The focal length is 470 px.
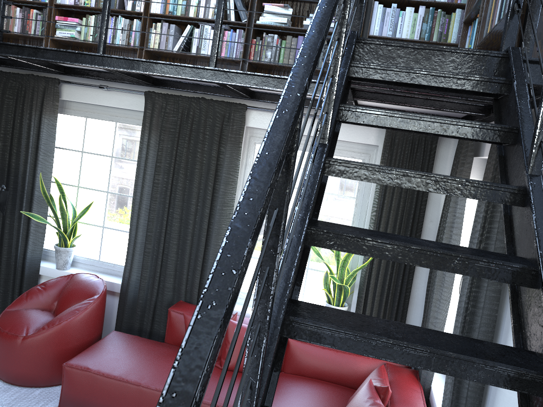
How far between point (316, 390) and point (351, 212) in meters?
1.46

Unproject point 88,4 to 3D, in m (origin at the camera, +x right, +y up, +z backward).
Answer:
(-1.56, 1.54, -4.01)

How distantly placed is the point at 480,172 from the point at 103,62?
2784mm

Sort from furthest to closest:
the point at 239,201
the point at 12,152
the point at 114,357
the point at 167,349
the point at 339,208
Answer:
1. the point at 12,152
2. the point at 339,208
3. the point at 167,349
4. the point at 114,357
5. the point at 239,201

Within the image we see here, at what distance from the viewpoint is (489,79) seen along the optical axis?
1.59 meters

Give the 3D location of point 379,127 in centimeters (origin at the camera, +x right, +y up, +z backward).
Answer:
(37, 19, -160)

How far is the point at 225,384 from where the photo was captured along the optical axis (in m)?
3.30

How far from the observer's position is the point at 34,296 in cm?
401

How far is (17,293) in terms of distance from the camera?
175 inches

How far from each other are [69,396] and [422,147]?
3.16 meters

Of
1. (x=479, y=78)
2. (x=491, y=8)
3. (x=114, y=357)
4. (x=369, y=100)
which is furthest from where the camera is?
(x=114, y=357)

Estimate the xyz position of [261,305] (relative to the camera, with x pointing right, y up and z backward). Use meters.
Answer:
(-0.02, -0.21, -0.82)

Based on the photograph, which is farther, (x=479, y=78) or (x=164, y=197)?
(x=164, y=197)

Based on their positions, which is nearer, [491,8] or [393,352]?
[393,352]

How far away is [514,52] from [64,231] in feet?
13.3

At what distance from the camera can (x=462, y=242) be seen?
11.2 ft

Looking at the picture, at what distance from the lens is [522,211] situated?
1.26m

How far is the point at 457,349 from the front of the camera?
98cm

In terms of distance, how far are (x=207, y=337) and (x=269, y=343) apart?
480 mm

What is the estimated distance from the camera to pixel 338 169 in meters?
1.35

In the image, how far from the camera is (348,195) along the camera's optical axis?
4050 mm

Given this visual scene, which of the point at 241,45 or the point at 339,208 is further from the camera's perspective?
the point at 339,208

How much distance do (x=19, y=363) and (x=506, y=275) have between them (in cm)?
358
